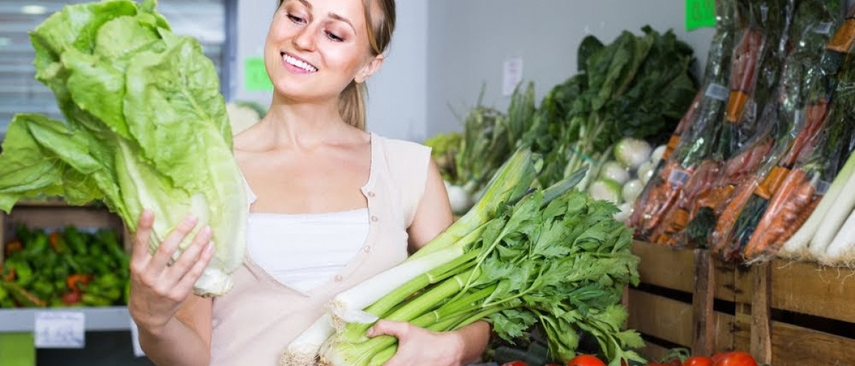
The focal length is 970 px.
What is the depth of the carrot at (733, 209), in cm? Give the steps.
Endpoints: (754, 175), (712, 249)
Physical size ~ 21.9 cm
Size in pixels = sqrt((754 - 712)**2 + (249 - 175)**2) = 85 px
Depth = focal length * physical size / size in pixels = 970 * 21.9 / 85 = 249.9 cm
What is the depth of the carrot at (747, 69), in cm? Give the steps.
Endpoints: (753, 27), (730, 122)
Physical size ~ 28.5 cm
Size in pixels = sqrt((753 - 730)**2 + (122 - 27)**2) = 98 px
Depth = focal length * physical size / size in pixels = 970 * 28.5 / 98 = 282.1 cm
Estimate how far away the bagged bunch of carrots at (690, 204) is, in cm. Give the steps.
Endpoints: (713, 159), (663, 244)
Physical size ~ 28.5 cm
Size in pixels = sqrt((713 - 663)**2 + (244 - 159)**2) = 99 px
Depth = focal length * physical size / size in pixels = 970 * 28.5 / 99 = 279.2 cm
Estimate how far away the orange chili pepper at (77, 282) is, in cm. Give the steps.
Endpoints: (66, 279), (91, 279)
Physical size ~ 11.6 cm
Size in pixels = 91 - 66 = 25 px
Depth = focal length * physical size / size in pixels = 970 * 11.6 / 25 = 450.1 cm
